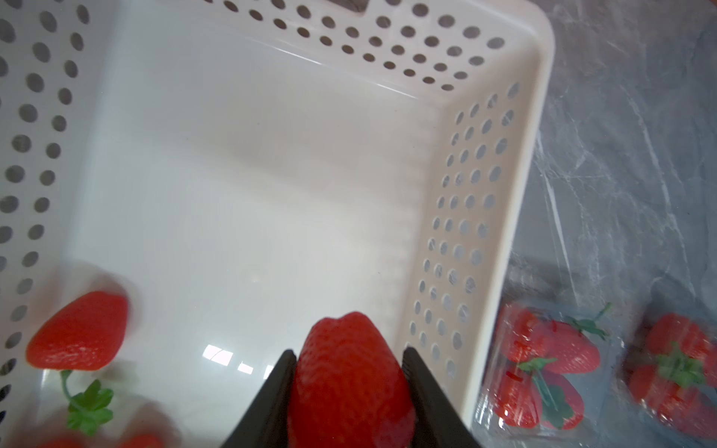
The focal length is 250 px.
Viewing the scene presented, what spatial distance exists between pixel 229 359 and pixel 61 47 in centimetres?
19.9

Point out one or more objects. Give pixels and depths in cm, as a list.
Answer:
- red strawberry [348, 388]: 6.4 cm
- white basket [484, 156]: 14.2 cm

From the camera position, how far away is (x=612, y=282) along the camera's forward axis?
0.24 meters

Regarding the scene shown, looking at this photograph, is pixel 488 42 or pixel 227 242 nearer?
pixel 488 42

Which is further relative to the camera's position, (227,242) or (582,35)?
(582,35)

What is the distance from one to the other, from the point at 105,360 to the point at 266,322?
9.2 cm

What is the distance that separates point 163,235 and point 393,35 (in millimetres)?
187

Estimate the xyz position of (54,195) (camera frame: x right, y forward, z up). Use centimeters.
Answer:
(-18.0, 15.2, 1.4)

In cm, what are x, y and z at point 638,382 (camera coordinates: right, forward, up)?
(27.0, 23.5, -14.2)

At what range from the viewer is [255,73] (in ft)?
0.57

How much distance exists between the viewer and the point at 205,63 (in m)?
0.17

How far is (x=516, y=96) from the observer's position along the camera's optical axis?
128mm

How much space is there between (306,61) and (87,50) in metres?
0.13

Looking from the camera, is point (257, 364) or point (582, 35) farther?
point (582, 35)

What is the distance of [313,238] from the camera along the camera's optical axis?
186 mm

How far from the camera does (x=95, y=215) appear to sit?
0.531 ft

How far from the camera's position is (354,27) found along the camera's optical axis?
14.2 cm

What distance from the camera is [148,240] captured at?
0.17 meters
